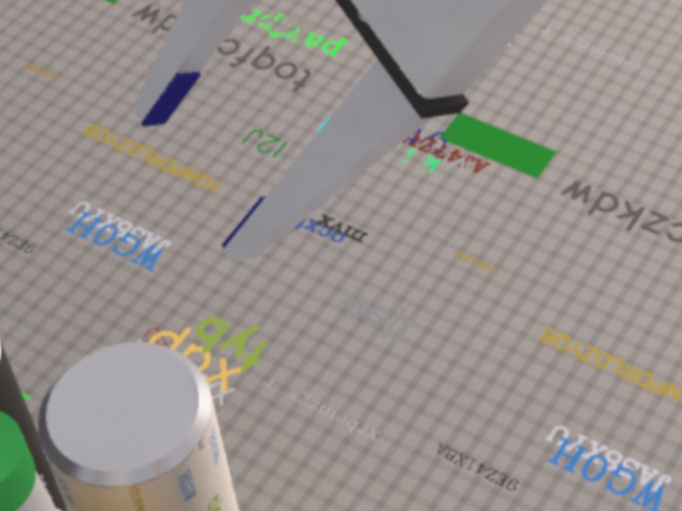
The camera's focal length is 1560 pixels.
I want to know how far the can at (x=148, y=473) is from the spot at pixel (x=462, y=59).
Going straight from the can at (x=148, y=473) to the spot at pixel (x=462, y=59) covers 8.2 in.

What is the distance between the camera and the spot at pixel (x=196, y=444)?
The distance from the camera to the spot at pixel (x=196, y=444) is 23.3 in.

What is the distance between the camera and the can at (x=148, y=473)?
From the look of it, the can at (x=148, y=473) is 23.0 in from the camera.

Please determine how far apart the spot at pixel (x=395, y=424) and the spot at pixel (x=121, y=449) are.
From the spot at pixel (x=395, y=424) to the spot at pixel (x=121, y=449) it is 7.0 in.

